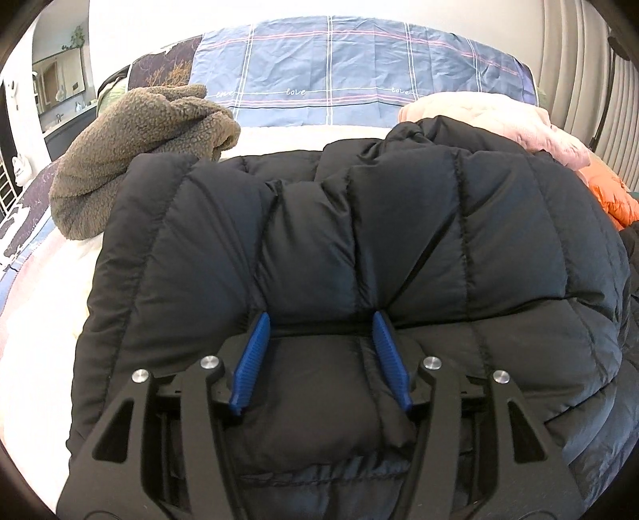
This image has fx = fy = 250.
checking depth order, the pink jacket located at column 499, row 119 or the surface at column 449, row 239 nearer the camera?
The surface at column 449, row 239
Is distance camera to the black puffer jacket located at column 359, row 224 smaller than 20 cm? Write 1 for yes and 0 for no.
1
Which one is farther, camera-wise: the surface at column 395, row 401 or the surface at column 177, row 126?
The surface at column 177, row 126
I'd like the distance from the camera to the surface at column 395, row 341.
9.2 cm
